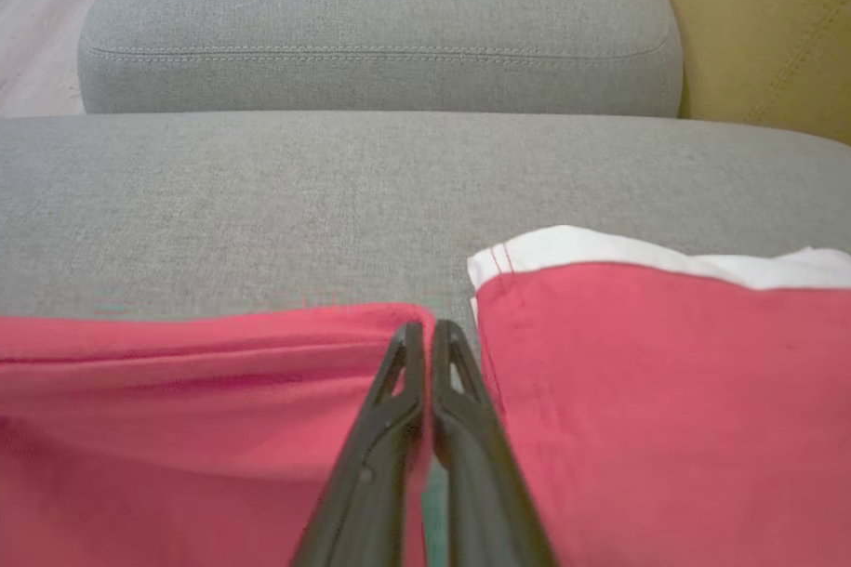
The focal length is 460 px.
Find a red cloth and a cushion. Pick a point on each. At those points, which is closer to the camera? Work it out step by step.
Red cloth: at (72, 455), depth ≈ 14.7 cm
Cushion: at (452, 19), depth ≈ 35.8 cm
Comparison: 14.7 < 35.8
Closer to the camera: red cloth
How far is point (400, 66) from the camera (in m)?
0.36
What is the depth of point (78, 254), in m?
0.20
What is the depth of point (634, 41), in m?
0.37
